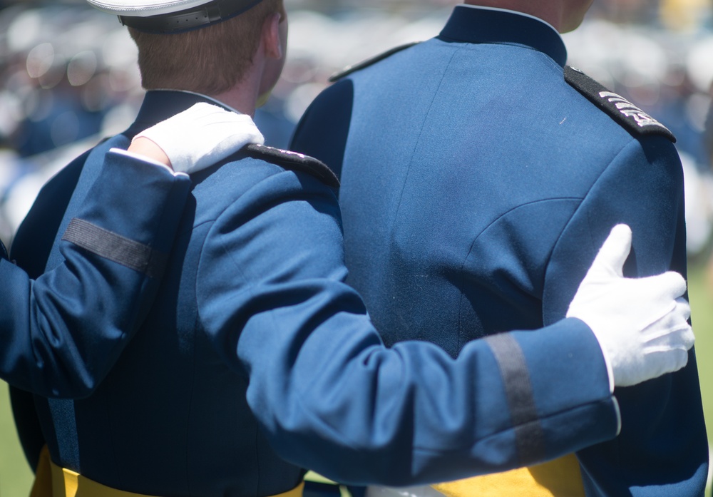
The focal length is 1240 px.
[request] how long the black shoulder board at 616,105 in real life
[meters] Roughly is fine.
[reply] 0.15 meters.
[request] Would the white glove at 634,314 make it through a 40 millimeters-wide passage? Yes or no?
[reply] No.
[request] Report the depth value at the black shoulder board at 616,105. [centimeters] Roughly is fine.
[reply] 141 centimeters.
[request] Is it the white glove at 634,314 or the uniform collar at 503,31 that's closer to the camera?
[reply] The white glove.
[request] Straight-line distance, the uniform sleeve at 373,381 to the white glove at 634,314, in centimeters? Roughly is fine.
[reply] 28 centimeters.
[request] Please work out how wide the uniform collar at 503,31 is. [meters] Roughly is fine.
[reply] 0.04 meters.
